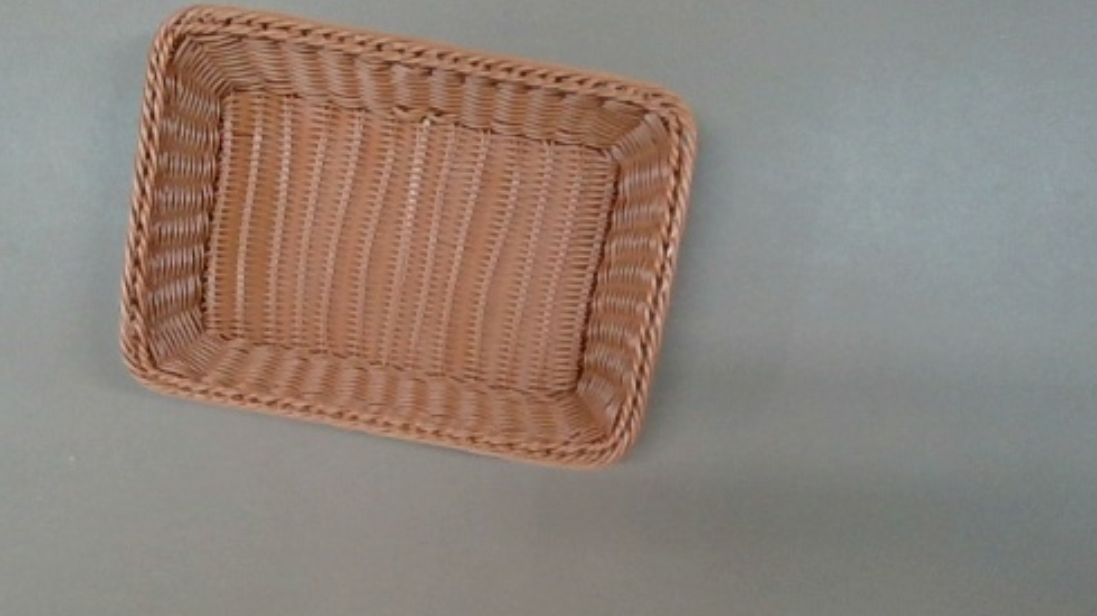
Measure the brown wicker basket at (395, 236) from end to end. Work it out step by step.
Physical size ~ 34.2 cm
Opposite edges: (135, 187), (667, 287)
Apparent size = sqrt((667 - 135)**2 + (287 - 187)**2) = 541 px
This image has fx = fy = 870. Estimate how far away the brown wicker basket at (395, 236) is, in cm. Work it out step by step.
Distance from the camera = focal length * physical size / apparent size = 870 * 34.2 / 541 = 55.0 cm
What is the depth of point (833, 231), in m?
0.601
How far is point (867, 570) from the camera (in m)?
0.638
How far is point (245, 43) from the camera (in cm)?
54.3
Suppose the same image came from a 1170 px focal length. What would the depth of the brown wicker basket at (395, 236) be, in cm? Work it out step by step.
Distance from the camera = focal length * physical size / apparent size = 1170 * 34.2 / 541 = 74.0 cm
